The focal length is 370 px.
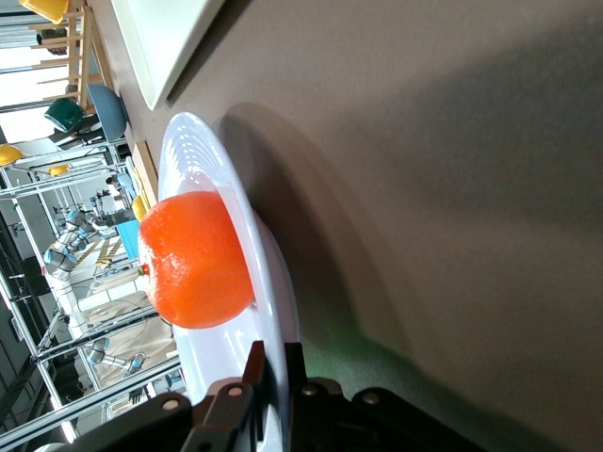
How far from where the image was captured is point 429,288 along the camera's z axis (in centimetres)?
9.5

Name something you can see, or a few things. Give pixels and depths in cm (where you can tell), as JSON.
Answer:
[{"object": "plate", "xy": [203, 159]}, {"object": "orange", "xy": [193, 258], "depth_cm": 16.0}]

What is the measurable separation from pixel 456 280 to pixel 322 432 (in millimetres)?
50

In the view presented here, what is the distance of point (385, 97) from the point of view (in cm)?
8.7

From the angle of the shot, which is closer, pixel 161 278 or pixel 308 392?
pixel 308 392

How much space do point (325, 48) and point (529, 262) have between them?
0.076 meters

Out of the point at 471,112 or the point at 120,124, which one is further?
the point at 120,124

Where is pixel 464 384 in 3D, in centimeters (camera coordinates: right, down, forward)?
(4.2, 4.1, 9.3)

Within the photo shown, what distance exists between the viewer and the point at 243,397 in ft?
0.372

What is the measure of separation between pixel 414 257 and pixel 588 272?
41mm

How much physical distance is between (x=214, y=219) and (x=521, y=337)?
0.428 feet

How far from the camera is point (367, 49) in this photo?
87mm

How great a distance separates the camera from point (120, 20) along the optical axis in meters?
0.332

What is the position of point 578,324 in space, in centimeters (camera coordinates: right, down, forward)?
(4.8, 1.7, 6.3)

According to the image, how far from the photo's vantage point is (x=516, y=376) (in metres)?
0.078

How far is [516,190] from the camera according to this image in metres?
0.065

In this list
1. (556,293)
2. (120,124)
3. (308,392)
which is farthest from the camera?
(120,124)

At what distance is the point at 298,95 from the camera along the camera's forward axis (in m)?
0.124
